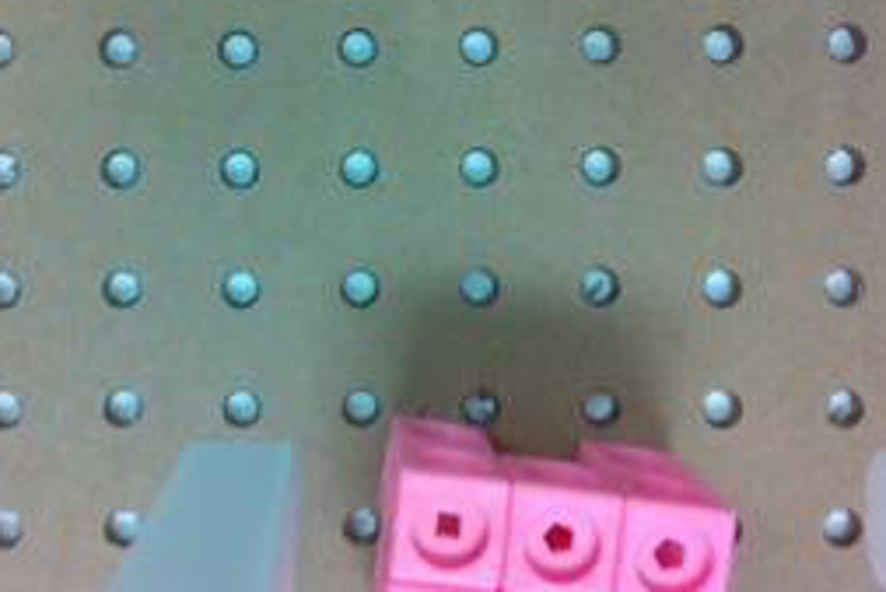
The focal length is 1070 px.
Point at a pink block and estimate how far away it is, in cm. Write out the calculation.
Position in the image: (565, 506)
Opposite edges: (508, 530), (616, 542)
Apparent span = √((616 − 508)² + (542 − 530)²) = 109 px
Real span ≈ 1.9 cm
Depth = focal length × real span ÷ apparent span = 1070 × 1.9 ÷ 109 = 18.7 cm
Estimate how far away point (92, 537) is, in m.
0.23
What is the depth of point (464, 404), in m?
0.23
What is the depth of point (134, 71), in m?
0.23
